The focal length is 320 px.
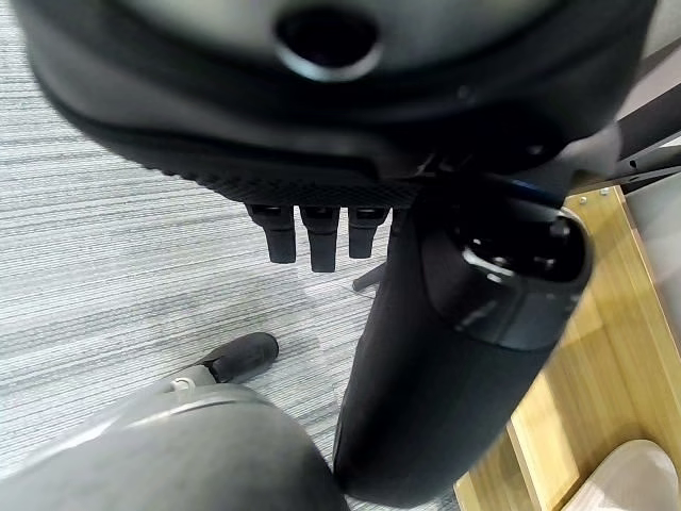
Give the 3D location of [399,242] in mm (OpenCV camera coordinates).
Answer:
(9, -5, 69)

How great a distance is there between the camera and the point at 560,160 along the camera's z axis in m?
0.06

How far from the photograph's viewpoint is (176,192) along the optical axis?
535mm

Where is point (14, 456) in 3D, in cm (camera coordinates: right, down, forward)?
(-48.0, 26.5, 43.8)

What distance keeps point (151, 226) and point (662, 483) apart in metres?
0.76

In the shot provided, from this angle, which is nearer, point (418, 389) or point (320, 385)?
point (418, 389)

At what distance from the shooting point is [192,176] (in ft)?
0.23

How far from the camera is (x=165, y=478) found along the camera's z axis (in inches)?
3.15

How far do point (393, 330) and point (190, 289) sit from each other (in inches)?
21.09

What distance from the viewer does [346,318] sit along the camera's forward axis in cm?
59.5

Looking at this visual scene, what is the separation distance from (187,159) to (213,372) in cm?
46.6

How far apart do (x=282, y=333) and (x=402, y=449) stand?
1.676 ft

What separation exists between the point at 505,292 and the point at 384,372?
0.03 meters

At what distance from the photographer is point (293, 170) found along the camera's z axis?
67mm

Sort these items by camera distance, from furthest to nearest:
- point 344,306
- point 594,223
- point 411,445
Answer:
point 344,306 → point 594,223 → point 411,445

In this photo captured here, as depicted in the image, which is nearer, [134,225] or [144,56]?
[144,56]

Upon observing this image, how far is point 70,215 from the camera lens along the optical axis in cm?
49.0

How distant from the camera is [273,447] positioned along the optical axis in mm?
92

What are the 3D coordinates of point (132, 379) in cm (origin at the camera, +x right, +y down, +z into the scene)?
(-34.0, 17.0, 49.1)

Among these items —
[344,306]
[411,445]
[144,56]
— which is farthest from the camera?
[344,306]

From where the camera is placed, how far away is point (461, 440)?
6.8 cm

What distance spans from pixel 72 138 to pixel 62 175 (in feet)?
0.20

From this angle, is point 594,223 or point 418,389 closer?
point 418,389
